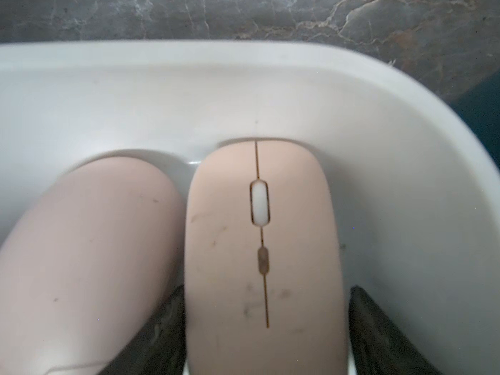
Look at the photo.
Operator: I'd like to know the vertical offset, gripper frame, from my fingers' line to the pink mouse at <262, 228>.
(A) down by 34mm
(B) up by 34mm
Robot: (B)
Operator: What's the left-right separation from the fingertips to the pink mouse at <262, 228>?
Robot: Left by 4mm.
